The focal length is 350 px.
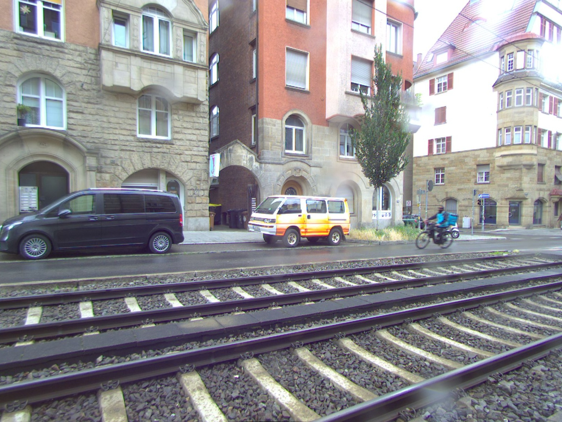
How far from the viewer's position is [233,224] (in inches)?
770

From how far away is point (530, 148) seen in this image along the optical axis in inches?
1274

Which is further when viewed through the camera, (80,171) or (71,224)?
(80,171)

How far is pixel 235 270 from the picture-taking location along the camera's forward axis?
25.5 feet

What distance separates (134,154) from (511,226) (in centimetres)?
3350

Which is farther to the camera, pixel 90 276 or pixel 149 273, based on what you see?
pixel 149 273

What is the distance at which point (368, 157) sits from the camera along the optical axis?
1765 centimetres

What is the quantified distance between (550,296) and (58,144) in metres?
15.6

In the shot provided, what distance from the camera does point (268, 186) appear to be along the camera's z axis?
59.3 ft

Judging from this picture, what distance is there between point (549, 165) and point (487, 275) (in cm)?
3614

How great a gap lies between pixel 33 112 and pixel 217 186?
11.3 meters

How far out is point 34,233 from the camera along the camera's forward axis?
8868mm

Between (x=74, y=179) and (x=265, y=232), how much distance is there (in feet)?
25.4

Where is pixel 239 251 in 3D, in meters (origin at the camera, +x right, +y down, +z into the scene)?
(-1.34, 1.27, 11.08)

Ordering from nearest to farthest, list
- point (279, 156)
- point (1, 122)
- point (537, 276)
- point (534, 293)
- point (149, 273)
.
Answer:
point (534, 293) < point (537, 276) < point (149, 273) < point (1, 122) < point (279, 156)

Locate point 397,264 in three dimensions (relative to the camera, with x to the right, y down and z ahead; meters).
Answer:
(3.19, 1.40, 9.59)

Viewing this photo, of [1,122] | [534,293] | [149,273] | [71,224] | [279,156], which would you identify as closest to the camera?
[534,293]

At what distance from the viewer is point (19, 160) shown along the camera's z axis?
12458 millimetres

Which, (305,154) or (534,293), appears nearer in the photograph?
(534,293)

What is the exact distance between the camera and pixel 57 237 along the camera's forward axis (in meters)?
9.12

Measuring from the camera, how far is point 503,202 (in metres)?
33.5

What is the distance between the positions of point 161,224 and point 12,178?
657cm

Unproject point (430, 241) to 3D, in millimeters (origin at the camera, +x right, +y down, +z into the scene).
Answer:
(6166, 1232, 14511)
